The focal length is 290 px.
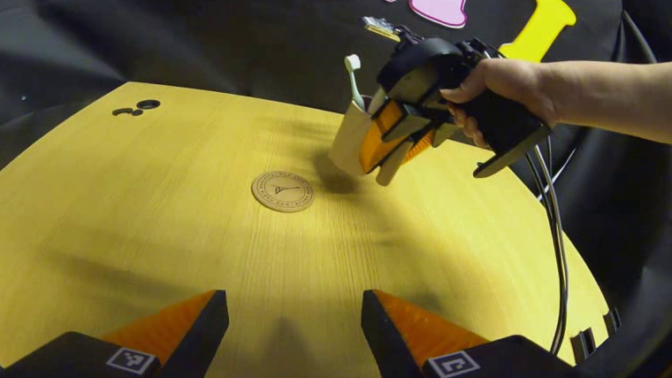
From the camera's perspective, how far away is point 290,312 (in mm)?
233

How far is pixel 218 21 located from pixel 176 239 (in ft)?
1.65

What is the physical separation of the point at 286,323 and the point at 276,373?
5.5cm

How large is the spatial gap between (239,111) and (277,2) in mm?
278

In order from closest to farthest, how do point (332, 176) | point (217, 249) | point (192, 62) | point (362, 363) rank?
point (362, 363) < point (217, 249) < point (332, 176) < point (192, 62)

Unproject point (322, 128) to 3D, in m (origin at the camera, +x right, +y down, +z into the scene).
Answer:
(-0.028, -0.145, 0.590)

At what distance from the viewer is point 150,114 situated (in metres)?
0.44

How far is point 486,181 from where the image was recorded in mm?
633

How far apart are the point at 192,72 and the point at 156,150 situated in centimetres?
30.9

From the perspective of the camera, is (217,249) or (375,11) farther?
(375,11)

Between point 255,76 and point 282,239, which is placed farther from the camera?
point 255,76

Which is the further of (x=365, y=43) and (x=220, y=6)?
(x=365, y=43)

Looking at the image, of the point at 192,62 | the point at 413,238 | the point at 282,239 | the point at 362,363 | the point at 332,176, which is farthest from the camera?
the point at 192,62

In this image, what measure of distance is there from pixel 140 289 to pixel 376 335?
0.20 metres

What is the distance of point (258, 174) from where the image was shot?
391 mm

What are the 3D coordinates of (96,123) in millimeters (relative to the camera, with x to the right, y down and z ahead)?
(-420, -127, 357)

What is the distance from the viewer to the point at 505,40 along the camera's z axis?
20.96 inches

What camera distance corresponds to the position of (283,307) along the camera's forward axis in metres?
0.24

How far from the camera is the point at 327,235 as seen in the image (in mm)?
336

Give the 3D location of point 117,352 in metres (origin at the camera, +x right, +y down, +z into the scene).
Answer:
(-0.073, 0.069, 0.061)

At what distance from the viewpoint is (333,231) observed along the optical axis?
13.53 inches

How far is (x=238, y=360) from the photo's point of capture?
0.582ft

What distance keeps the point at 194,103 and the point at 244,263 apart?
45.0 cm
